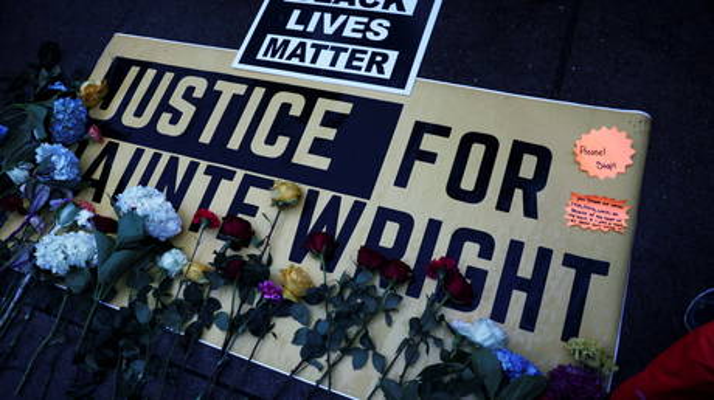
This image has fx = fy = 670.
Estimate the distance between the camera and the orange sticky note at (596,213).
109.2 cm
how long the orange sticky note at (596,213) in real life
10.5 cm
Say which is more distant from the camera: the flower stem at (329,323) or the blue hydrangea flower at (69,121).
the blue hydrangea flower
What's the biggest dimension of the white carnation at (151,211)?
11.5 cm
